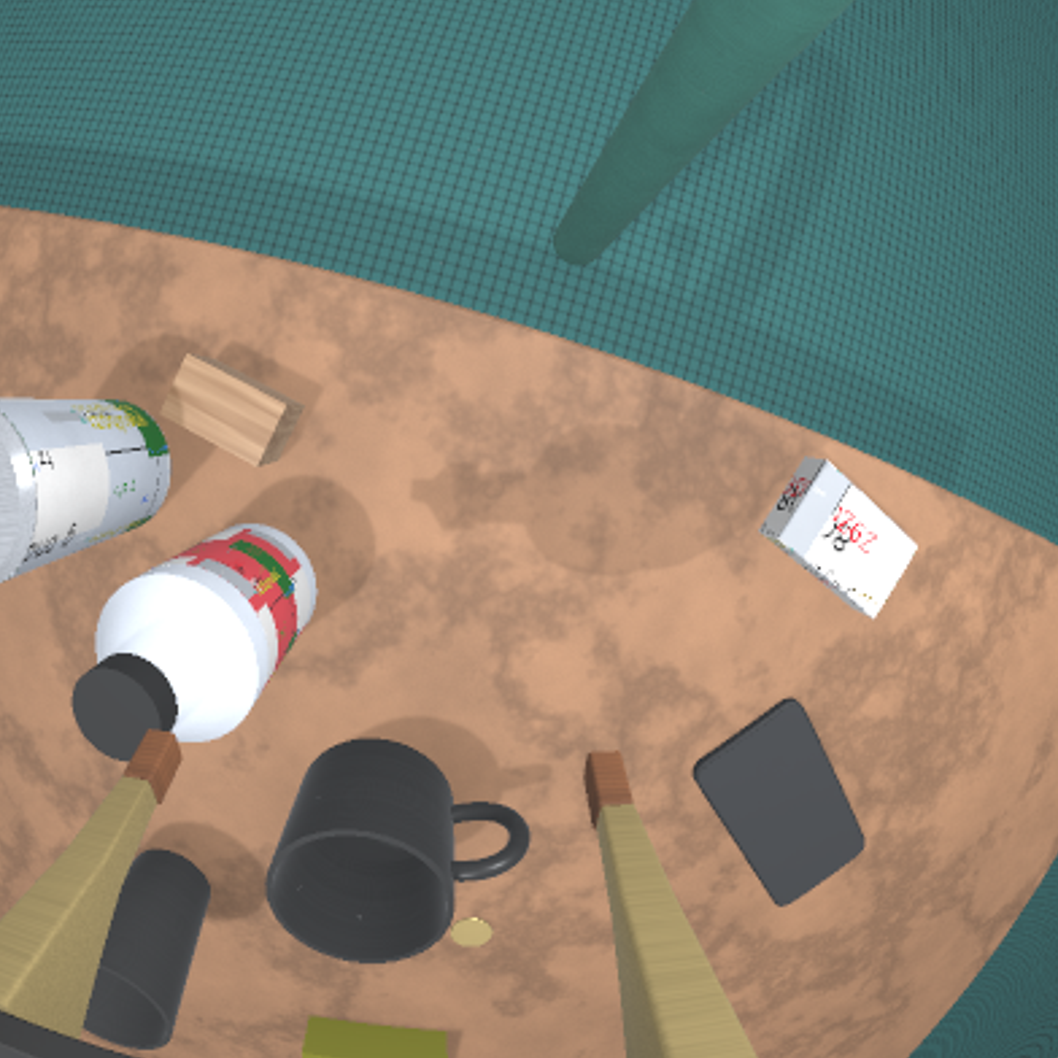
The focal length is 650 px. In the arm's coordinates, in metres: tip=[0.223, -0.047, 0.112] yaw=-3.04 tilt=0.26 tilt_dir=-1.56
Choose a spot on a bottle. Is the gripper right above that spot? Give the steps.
Bottle: pixel (195, 641)
Spot straight below the gripper: (415, 572)
Offset right in the image ≈ -0.063 m
Offset up in the image ≈ 0.005 m (measured in the arm's xy plane; from this camera angle, the point appears below the landing spot)
Image right, in the arm's axes = (cos(yaw), sin(yaw)) = (cos(-3.04), sin(-3.04)) = (-0.995, -0.101)
Image up, in the arm's axes = (-sin(yaw), cos(yaw)) = (0.101, -0.995)
Move = offset right × image right + offset up × image up = -0.063 × (-0.995, -0.101) + 0.005 × (0.101, -0.995) = (0.063, 0.001) m
Target = tip + move = (0.223, -0.047) + (0.063, 0.001) = (0.286, -0.046) m
Length of the move = √(0.063² + 0.001²) = 0.063 m
Lined up (within 0.02 m)? 0.063 ≥ 0.02, so no
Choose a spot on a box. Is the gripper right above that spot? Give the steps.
Box: pixel (838, 535)
Spot straight below the gripper: (415, 572)
Offset right in the image ≈ 0.205 m
Offset up in the image ≈ 0.022 m
Image right, in the arm's axes = (cos(yaw), sin(yaw)) = (cos(-3.04), sin(-3.04)) = (-0.995, -0.101)
Image up, in the arm's axes = (-sin(yaw), cos(yaw)) = (0.101, -0.995)
Move = offset right × image right + offset up × image up = 0.205 × (-0.995, -0.101) + 0.022 × (0.101, -0.995) = (-0.202, -0.043) m
Target = tip + move = (0.223, -0.047) + (-0.202, -0.043) = (0.021, -0.090) m
Length of the move = √((-0.202)² + (-0.043)²) = 0.207 m
Lined up (within 0.02 m)? 0.207 ≥ 0.02, so no
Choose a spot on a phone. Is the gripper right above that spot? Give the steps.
Phone: pixel (781, 802)
Spot straight below the gripper: (415, 572)
Offset right in the image ≈ 0.209 m
Offset up in the image ≈ -0.140 m
Image right, in the arm's axes = (cos(yaw), sin(yaw)) = (cos(-3.04), sin(-3.04)) = (-0.995, -0.101)
Image up, in the arm's axes = (-sin(yaw), cos(yaw)) = (0.101, -0.995)
Move = offset right × image right + offset up × image up = 0.209 × (-0.995, -0.101) + (-0.140) × (0.101, -0.995) = (-0.222, 0.118) m
Target = tip + move = (0.223, -0.047) + (-0.222, 0.118) = (0.001, 0.071) m
Length of the move = √((-0.222)² + 0.118²) = 0.251 m
Lined up (within 0.02 m)? 0.251 ≥ 0.02, so no
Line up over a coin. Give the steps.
Coin: pixel (470, 932)
Spot straight below the gripper: (415, 572)
Offset right in the image ≈ 0.030 m
Offset up in the image ≈ -0.228 m
Image right, in the arm's axes = (cos(yaw), sin(yaw)) = (cos(-3.04), sin(-3.04)) = (-0.995, -0.101)
Image up, in the arm's axes = (-sin(yaw), cos(yaw)) = (0.101, -0.995)
Move = offset right × image right + offset up × image up = 0.030 × (-0.995, -0.101) + (-0.228) × (0.101, -0.995) = (-0.053, 0.224) m
Target = tip + move = (0.223, -0.047) + (-0.053, 0.224) = (0.170, 0.177) m
Length of the move = √((-0.053)² + 0.224²) = 0.230 m
Lined up before moving (within 0.02 m)? 0.230 ≥ 0.02, so no
